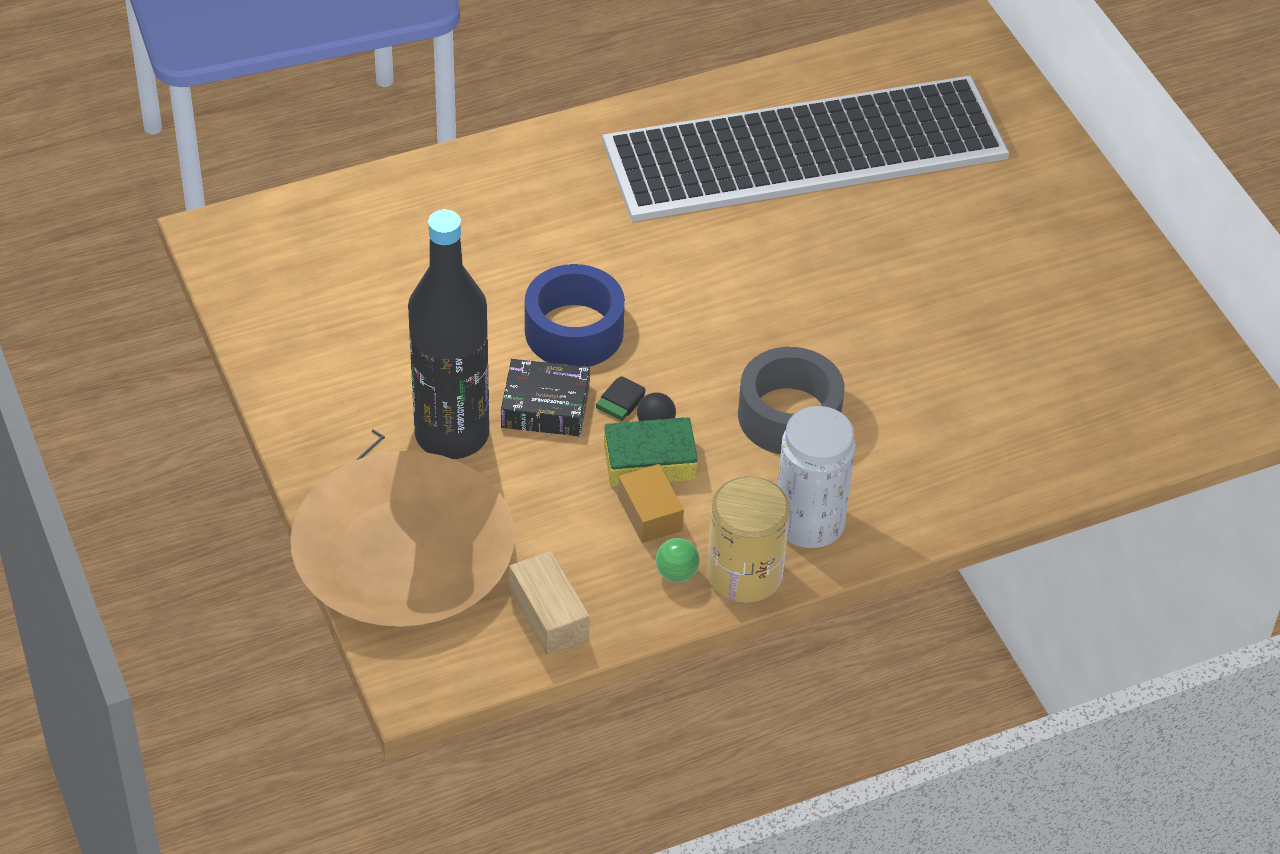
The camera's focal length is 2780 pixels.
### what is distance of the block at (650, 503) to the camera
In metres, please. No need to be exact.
2.7

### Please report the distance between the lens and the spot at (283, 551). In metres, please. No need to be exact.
3.9

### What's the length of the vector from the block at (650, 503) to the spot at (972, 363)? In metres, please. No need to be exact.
0.4

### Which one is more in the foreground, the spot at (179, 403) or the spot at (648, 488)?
spot at (648, 488)

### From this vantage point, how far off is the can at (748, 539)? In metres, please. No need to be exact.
2.6

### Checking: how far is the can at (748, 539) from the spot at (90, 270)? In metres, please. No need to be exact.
1.9

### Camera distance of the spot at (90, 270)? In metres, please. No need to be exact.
4.2

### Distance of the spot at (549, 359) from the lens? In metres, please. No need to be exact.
2.9

